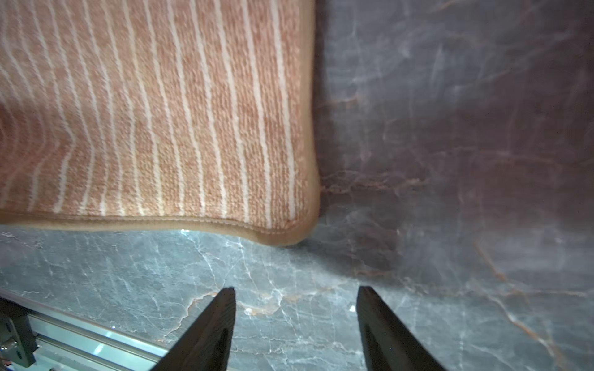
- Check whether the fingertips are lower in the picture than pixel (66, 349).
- no
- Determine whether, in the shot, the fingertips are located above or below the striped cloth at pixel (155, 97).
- below
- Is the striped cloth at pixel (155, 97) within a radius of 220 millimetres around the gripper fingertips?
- yes
